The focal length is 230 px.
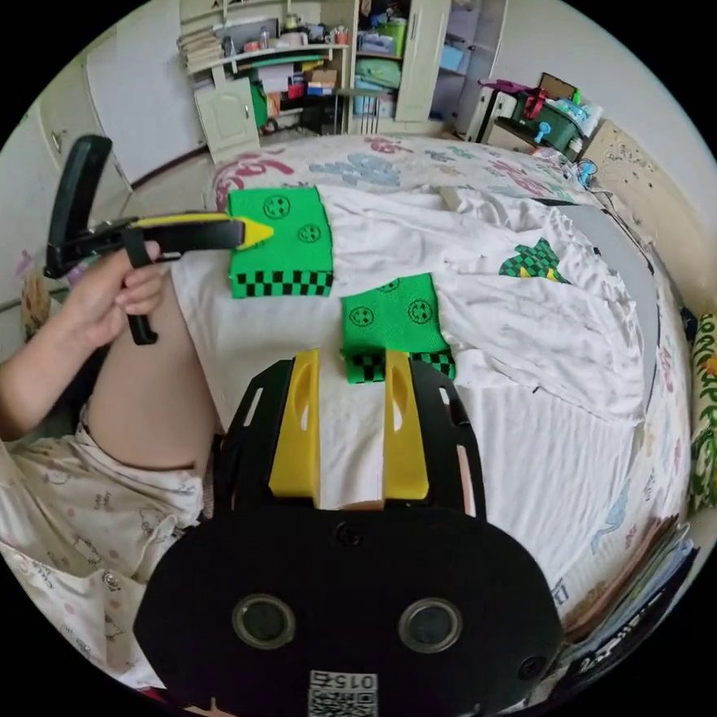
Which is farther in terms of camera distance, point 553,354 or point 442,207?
point 442,207

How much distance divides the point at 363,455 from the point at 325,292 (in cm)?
17.2

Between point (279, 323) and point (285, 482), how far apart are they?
19.5cm

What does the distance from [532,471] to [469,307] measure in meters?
0.201

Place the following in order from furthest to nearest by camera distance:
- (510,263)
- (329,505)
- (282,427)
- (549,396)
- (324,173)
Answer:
(324,173)
(510,263)
(549,396)
(329,505)
(282,427)

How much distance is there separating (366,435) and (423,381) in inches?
4.68

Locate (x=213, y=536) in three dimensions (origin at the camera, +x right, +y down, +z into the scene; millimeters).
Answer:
(-35, 44, 40)

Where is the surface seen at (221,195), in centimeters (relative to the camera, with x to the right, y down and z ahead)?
(-30.4, -36.7, 38.6)

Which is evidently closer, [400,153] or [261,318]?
[261,318]

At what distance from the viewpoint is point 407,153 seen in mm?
472

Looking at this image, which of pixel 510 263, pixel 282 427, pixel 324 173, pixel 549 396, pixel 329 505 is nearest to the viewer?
pixel 282 427

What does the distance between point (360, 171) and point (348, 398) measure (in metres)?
0.478

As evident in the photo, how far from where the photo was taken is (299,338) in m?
0.227

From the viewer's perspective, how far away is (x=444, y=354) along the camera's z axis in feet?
0.775

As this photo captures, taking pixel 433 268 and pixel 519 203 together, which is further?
pixel 519 203

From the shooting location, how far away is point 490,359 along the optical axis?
23.4cm

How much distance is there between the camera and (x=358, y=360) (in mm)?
220

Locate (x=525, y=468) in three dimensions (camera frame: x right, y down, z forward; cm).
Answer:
(17.9, 11.6, 19.3)

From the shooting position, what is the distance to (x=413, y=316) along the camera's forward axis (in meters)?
0.246

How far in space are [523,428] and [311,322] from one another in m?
0.256

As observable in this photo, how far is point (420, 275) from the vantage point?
267 mm

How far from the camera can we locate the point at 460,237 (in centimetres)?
30.5

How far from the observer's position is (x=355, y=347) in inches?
8.89
